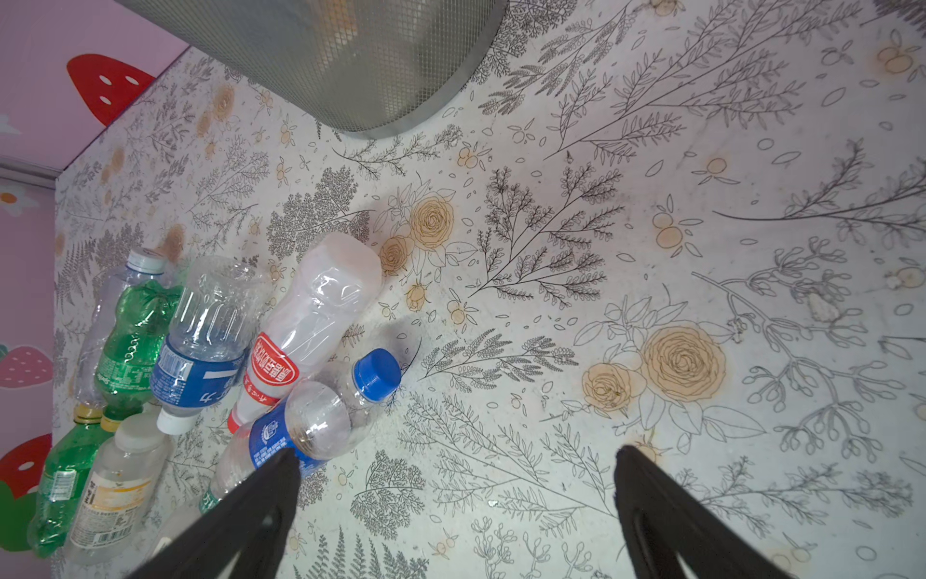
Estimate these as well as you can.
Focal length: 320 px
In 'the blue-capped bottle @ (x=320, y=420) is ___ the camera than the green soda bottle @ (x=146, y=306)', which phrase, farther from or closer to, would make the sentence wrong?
farther from

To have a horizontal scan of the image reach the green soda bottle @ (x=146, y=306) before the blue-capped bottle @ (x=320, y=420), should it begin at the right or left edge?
left

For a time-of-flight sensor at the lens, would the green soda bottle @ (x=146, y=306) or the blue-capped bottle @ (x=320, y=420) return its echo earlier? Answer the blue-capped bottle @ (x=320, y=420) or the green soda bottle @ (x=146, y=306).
the blue-capped bottle

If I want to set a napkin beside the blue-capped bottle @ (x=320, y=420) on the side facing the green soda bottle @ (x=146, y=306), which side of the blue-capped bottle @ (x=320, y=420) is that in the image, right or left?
left

